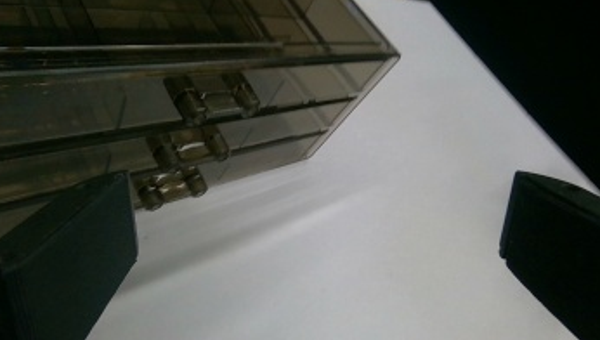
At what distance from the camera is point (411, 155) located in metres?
0.364

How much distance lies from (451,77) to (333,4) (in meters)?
0.345

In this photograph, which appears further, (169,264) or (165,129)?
(169,264)

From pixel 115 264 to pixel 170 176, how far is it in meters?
0.117

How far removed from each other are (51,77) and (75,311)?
0.217 feet

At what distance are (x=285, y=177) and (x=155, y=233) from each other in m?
0.099

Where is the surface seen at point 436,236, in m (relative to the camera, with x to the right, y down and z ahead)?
(0.112, 0.055, 0.316)

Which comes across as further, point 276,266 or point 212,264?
point 276,266

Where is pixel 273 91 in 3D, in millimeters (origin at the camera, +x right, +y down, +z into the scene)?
(-13, -36, 172)

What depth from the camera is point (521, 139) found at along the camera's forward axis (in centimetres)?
52.1

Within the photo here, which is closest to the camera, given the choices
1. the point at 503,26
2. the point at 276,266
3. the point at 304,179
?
the point at 276,266

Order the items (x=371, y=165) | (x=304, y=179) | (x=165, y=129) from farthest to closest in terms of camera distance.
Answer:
(x=371, y=165) → (x=304, y=179) → (x=165, y=129)

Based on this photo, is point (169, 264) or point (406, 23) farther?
point (406, 23)

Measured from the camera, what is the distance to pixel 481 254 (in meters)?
0.335

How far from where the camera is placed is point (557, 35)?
105.5 cm

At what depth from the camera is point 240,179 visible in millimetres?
245

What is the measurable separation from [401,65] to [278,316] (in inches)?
13.92

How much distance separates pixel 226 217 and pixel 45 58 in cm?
14.1

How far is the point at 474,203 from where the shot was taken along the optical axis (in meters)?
0.373

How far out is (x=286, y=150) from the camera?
0.246m

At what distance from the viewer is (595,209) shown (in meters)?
0.072

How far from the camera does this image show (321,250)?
248 mm

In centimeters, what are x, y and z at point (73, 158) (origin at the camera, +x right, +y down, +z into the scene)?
(-8.3, -0.4, 13.4)
